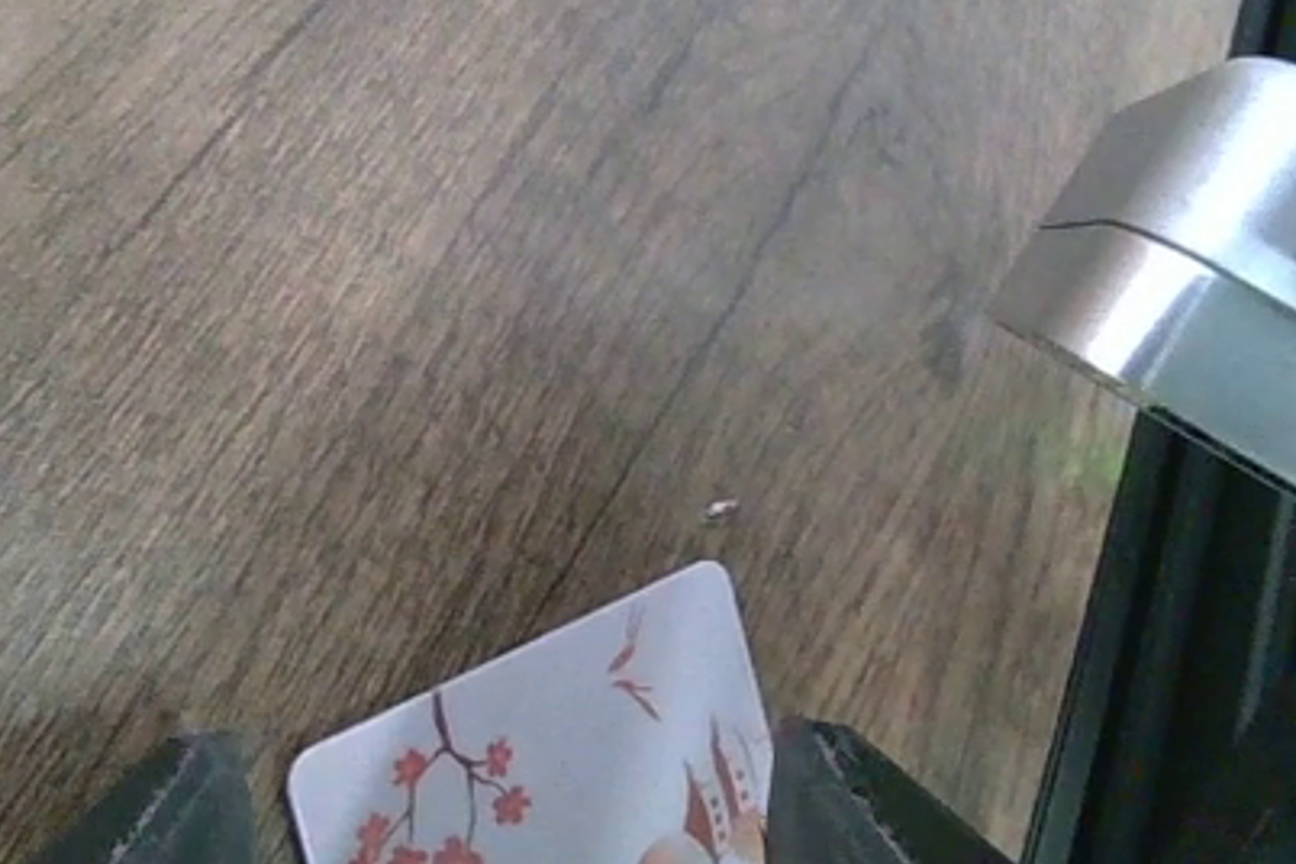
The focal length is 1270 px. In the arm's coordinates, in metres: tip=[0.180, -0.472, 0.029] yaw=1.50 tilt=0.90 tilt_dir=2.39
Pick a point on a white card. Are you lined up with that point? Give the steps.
White card: pixel (536, 836)
Spot straight below the gripper: (385, 786)
Error right in the picture ≈ 0.016 m
Error up in the picture ≈ -0.006 m
Picture right, in the arm's axes = (cos(yaw), sin(yaw)) = (cos(1.50), sin(1.50)) = (0.071, 0.997)
Picture up, in the arm's axes = (-sin(yaw), cos(yaw)) = (-0.997, 0.071)
Move = error right * picture right + error up * picture up = 0.016 * (0.071, 0.997) + (-0.006) * (-0.997, 0.071) = (0.007, 0.016) m
Goal = tip + move = (0.180, -0.472) + (0.007, 0.016) = (0.187, -0.456) m
Length of the move = sqrt(0.007^2 + 0.016^2) = 0.017 m
Lined up (within 0.02 m)? 0.017 < 0.02, so yes
